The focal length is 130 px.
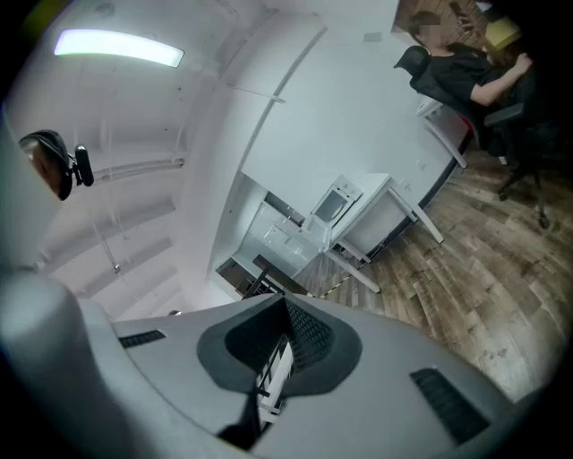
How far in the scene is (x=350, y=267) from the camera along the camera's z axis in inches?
47.25

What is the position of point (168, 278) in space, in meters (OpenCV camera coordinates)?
(-4.237, 1.765, 3.872)

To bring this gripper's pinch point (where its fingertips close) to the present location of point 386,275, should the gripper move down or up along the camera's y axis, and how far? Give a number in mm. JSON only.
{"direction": "down", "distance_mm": 449}

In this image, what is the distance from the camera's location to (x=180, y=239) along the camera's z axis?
3.25 m

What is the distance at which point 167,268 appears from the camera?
3916 mm

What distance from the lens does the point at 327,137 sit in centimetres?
130.1

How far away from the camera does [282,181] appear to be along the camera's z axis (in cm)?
169.9

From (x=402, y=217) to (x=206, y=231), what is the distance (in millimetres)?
3339

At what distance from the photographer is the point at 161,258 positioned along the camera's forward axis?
3.33m

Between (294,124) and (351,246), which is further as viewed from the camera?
(351,246)

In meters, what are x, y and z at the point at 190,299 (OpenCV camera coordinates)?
(-4.548, 3.348, 5.277)

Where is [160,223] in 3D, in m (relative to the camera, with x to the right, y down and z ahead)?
(-3.286, -0.159, 2.829)

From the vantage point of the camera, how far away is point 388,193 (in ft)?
4.24

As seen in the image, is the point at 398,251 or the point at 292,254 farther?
the point at 292,254

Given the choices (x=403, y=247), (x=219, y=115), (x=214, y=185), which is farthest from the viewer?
(x=214, y=185)

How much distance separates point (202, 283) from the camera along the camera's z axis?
3.85 metres

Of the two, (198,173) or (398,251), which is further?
(198,173)

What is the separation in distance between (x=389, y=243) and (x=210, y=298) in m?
5.83

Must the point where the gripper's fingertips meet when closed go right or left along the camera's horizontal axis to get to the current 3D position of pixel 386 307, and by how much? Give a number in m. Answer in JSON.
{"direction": "right", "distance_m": 0.944}

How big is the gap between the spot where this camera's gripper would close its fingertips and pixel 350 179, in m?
1.63

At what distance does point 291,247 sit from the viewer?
463.7 centimetres

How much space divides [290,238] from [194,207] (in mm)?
2964

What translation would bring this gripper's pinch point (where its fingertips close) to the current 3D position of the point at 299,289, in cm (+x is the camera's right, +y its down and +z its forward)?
(28.1, 112.5, 245.2)

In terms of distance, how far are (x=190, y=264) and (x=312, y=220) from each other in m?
4.17

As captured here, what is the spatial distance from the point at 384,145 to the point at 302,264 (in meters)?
4.22

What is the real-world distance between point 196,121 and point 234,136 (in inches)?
37.92

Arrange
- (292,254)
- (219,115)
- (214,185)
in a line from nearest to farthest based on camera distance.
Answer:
(219,115)
(214,185)
(292,254)
